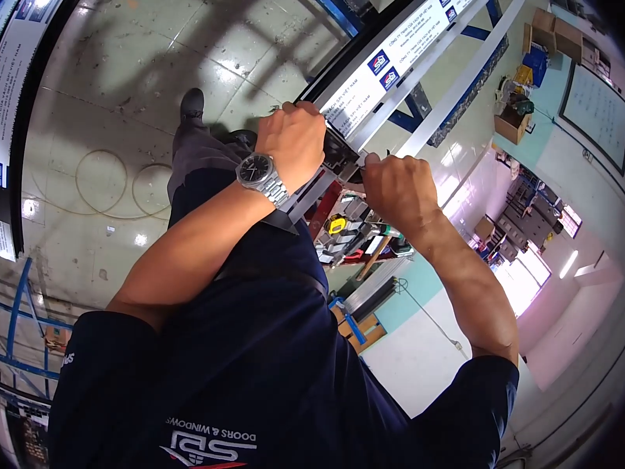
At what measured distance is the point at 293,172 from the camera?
0.256m

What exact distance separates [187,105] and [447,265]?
1.085 m

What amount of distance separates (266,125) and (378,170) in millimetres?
142

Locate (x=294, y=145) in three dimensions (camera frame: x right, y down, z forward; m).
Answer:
(-0.019, -0.097, 0.249)

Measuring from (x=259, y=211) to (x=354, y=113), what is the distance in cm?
23.9

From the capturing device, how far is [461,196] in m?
4.012

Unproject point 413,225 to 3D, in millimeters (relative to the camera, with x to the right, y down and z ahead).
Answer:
(116, -10, 256)

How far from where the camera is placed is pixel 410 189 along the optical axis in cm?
25.8

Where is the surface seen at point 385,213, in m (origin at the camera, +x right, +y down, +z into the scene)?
(0.089, -0.025, 0.281)

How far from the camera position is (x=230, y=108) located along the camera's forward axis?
0.969 metres

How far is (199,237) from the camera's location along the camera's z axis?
0.728 feet

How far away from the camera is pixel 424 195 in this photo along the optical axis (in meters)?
0.257

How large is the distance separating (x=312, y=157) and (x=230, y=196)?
4.07 inches

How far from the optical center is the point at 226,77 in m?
0.848

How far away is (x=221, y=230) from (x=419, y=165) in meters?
0.243

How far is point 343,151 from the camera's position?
1.190ft

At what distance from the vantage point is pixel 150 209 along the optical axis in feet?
3.603
